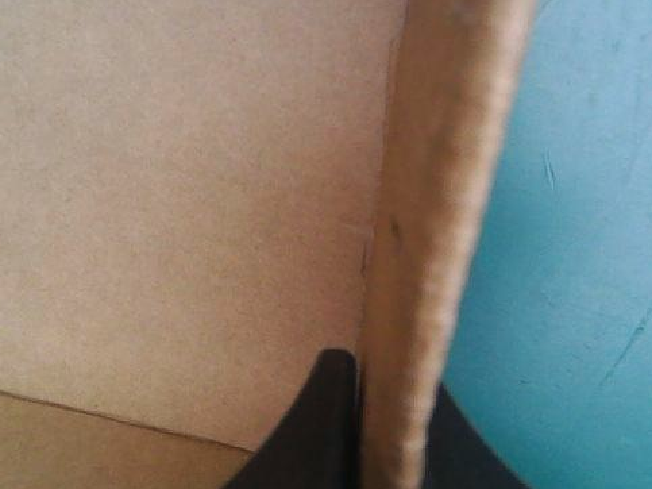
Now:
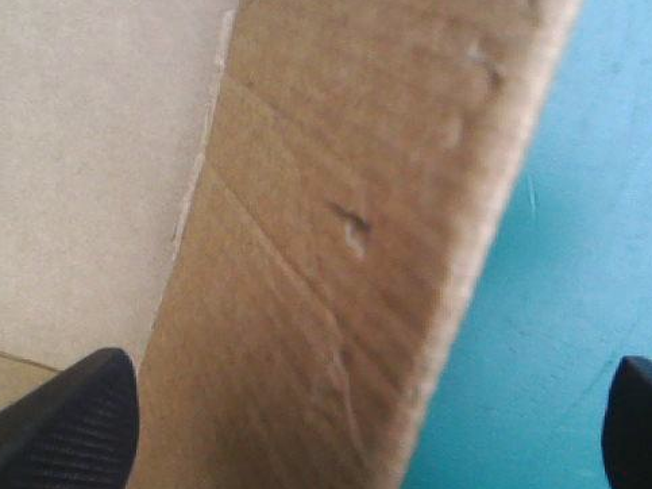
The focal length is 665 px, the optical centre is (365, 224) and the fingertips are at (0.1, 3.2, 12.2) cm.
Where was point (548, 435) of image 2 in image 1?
[586, 405]
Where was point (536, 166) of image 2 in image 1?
[549, 143]
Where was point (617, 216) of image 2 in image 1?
[632, 185]
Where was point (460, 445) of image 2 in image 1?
[502, 418]
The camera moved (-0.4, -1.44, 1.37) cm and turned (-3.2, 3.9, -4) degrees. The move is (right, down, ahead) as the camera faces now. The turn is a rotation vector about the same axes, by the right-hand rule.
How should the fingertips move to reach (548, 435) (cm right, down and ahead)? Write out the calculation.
In image 1: (586, 405)
Lens distortion: small
Corrected for the turn = (586, 405) rotated by (3.2, -3.9, 4) degrees = (523, 375)
Shift in y = 375 − 435 = -60 px
Pixels from centre = 375 − 224 = 151 px
Depth = (focal length × move down − pixels from centre × move ahead) / shift = (665 × (-1.44) − 151 × 1.37) / (-60) = (-957.6 − 206.87) / (-60) = -1164.47 / (-60) = 19.4 cm
Right of the camera = (x − centre x) × depth / focal length = (548 − 365) × 19.4 / 665 = 5.3 cm
Down from the camera = (y − centre y) × depth / focal length = (435 − 224) × 19.4 / 665 = 6.2 cm
From the fingertips = (right, down, depth) − fingertips = (5.3, 6.2, 19.4) − (0.1, 3.2, 12.2) = (5.2, 3.0, 7.2) cm
If I closed now, would that point be between the fingertips? no
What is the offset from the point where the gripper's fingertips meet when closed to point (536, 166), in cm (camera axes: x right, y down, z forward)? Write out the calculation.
In image 1: (549, 143)
Lens distortion: small
Corrected for the turn = (549, 143) rotated by (3.2, -3.9, 4) degrees = (509, 118)
Shift in y = 118 − 166 = -48 px
Pixels from centre = 118 − 224 = -106 px
Depth = (focal length × move down − pixels from centre × move ahead) / shift = (665 × (-1.44) − (-106) × 1.37) / (-48) = (-957.6 − (-145.22)) / (-48) = -812.38 / (-48) = 16.9 cm
Right of the camera = (x − centre x) × depth / focal length = (536 − 365) × 16.9 / 665 = 4.3 cm
Down from the camera = (y − centre y) × depth / focal length = (166 − 224) × 16.9 / 665 = -1.5 cm
From the fingertips = (right, down, depth) − fingertips = (4.3, -1.5, 16.9) − (0.1, 3.2, 12.2) = (4.2, -4.7, 4.7) cm
If I closed now, would that point be between the fingertips? no
